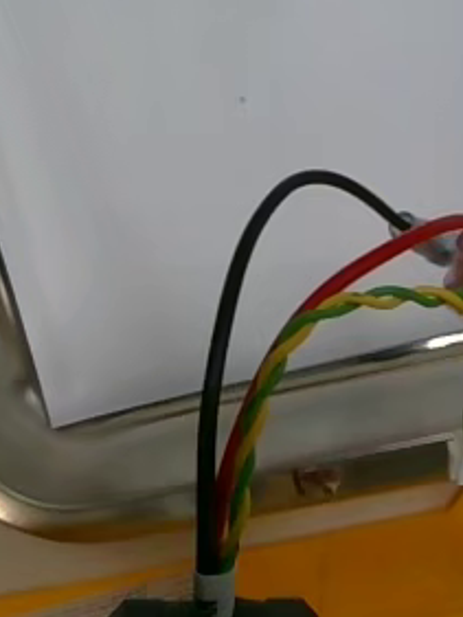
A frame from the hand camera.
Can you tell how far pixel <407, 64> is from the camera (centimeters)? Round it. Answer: About 21 centimeters.
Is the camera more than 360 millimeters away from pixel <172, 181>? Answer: no
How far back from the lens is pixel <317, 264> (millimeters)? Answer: I'd say 231 millimeters.
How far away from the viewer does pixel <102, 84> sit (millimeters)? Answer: I'd say 218 millimeters.
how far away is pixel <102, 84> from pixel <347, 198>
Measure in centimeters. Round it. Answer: Looks like 7 centimeters.
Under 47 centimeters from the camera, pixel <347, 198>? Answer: yes
